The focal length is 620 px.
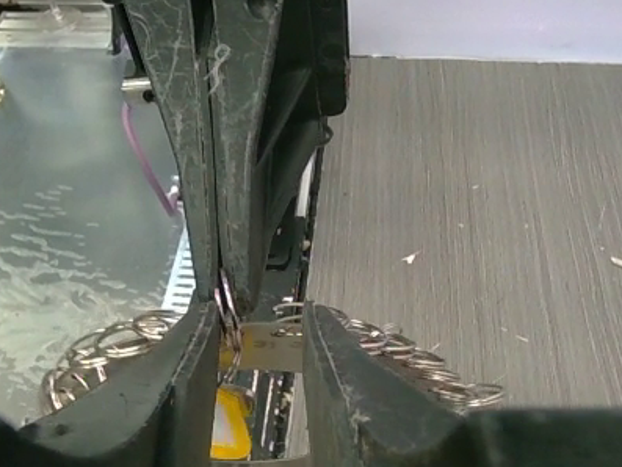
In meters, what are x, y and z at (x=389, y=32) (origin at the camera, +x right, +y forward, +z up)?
(0.106, 0.853, 0.275)

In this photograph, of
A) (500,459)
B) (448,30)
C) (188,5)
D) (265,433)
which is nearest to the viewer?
(500,459)

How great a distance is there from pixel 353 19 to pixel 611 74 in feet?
1.095

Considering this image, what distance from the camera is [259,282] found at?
166mm

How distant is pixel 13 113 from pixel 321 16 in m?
0.722

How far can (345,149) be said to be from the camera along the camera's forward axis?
2.370ft

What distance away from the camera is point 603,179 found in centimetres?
68.2

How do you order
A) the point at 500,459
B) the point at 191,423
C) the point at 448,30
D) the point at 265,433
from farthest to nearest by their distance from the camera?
the point at 448,30
the point at 265,433
the point at 191,423
the point at 500,459

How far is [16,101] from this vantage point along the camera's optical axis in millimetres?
795

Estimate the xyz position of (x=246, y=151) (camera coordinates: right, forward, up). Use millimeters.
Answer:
(-16, 155, 21)

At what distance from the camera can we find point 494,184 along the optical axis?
2.238 feet

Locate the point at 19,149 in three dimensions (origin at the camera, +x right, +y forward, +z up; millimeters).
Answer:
(-360, 737, 104)

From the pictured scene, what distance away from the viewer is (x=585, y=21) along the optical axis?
2.689 ft

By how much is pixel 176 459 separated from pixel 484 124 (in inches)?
28.09

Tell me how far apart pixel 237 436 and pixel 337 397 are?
95 mm

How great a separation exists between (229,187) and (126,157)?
60.5 cm

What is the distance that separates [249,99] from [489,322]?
47.6 cm

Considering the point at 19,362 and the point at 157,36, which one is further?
the point at 19,362

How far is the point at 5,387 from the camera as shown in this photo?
0.544m

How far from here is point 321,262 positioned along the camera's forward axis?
62.5 cm

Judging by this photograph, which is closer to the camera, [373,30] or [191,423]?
[191,423]

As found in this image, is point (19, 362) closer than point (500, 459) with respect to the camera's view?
No

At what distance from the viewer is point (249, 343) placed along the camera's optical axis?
0.167 metres
